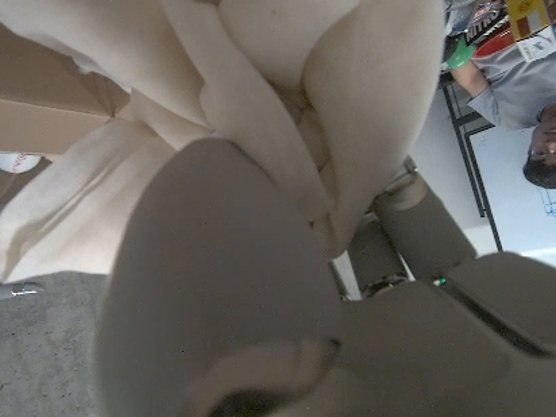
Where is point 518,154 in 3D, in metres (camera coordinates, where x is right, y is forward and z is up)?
(1.172, 1.605, 0.238)

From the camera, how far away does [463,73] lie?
1386 millimetres

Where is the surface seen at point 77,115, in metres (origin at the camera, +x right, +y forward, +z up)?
(-0.207, 0.295, 0.088)

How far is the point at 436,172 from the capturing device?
1.903m

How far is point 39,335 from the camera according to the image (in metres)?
0.702

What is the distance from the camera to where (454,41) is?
2.707 ft

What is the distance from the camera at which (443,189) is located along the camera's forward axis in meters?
1.899

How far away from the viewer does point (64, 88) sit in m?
0.285

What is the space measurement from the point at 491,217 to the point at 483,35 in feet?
3.776

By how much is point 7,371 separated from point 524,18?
4.117 ft

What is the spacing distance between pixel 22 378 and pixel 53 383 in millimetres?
71

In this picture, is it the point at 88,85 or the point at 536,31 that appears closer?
the point at 88,85

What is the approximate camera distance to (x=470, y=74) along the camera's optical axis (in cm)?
138.8

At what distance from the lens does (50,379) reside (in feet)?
2.276

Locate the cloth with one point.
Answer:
(263, 118)

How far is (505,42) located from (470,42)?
0.142 meters
